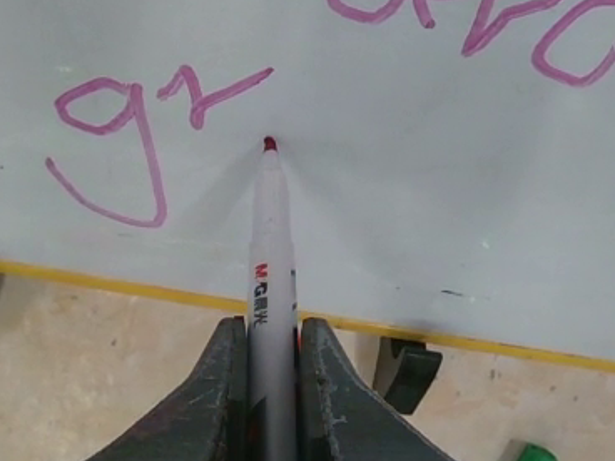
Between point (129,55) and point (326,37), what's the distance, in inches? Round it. 2in
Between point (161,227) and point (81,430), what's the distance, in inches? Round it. 4in
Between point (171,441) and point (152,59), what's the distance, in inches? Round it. 4in
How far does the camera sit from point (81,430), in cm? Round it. 25cm from the camera.
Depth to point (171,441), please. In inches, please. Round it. 3in or so.
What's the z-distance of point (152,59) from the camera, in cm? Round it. 17cm.
